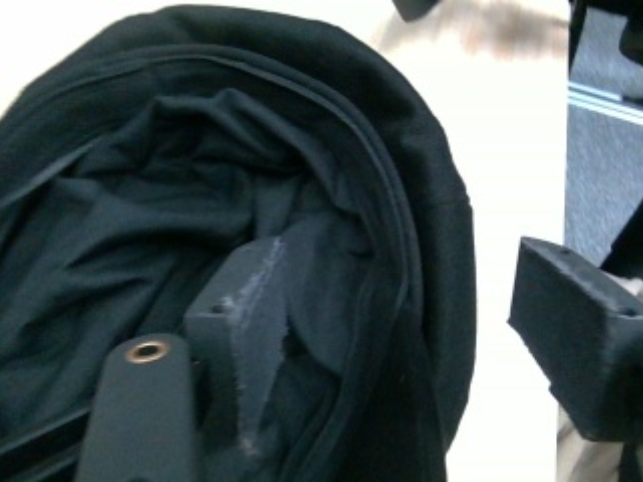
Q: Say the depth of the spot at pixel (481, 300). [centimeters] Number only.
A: 22.9
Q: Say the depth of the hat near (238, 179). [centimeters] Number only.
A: 22.5
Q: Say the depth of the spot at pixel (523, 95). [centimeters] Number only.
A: 30.3
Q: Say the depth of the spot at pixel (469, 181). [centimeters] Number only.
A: 26.6
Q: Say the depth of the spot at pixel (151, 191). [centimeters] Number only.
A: 22.5
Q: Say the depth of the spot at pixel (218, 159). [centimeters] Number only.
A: 22.8
